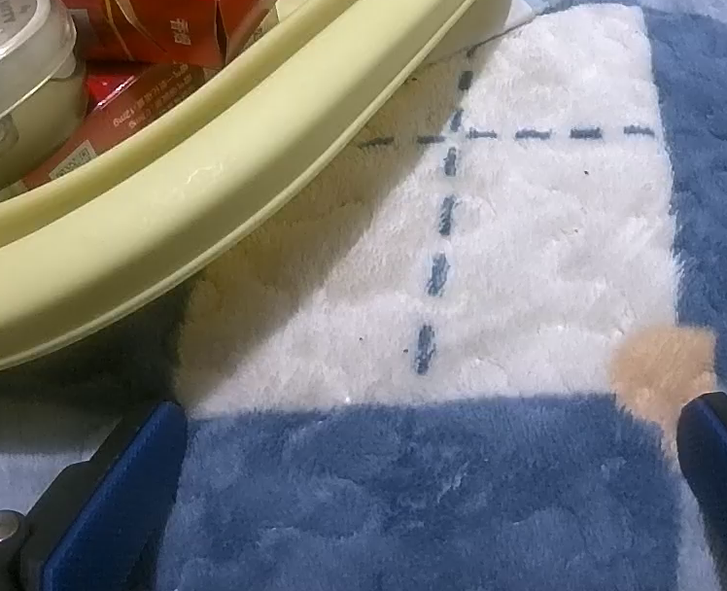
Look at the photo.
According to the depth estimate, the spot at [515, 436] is 10.7 cm from the camera.
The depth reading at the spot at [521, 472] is 10.4 cm.
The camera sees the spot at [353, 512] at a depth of 10.2 cm.
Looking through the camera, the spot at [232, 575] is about 9.6 cm away.
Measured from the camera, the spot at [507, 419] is 10.8 cm away.
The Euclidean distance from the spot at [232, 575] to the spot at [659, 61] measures 16.8 cm.
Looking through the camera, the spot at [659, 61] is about 15.2 cm away.
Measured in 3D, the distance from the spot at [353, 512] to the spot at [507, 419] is 3.3 cm.
